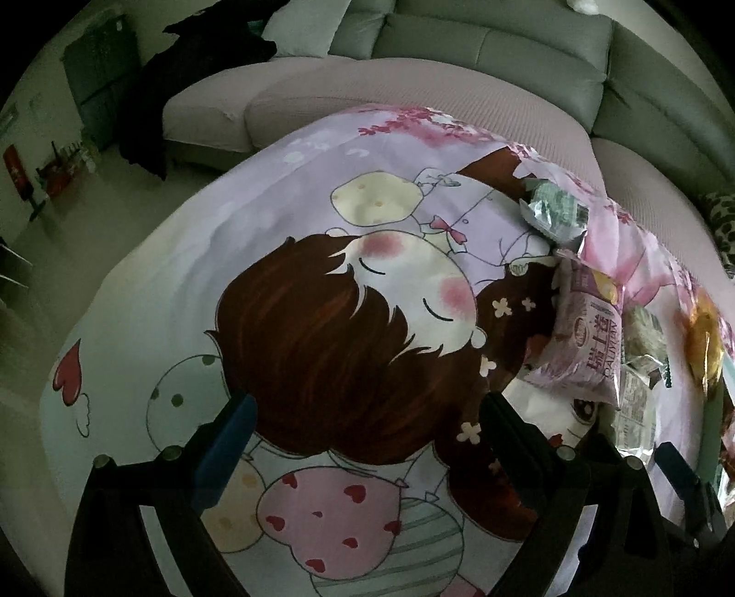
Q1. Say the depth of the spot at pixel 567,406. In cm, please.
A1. around 12.8 cm

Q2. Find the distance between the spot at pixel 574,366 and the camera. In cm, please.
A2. around 11.8 cm

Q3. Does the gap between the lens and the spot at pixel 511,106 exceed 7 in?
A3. yep

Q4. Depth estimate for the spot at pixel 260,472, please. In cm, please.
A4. around 10.7 cm

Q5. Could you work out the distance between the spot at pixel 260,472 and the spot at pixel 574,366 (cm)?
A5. around 16.5 cm

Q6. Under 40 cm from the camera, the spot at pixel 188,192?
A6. nope

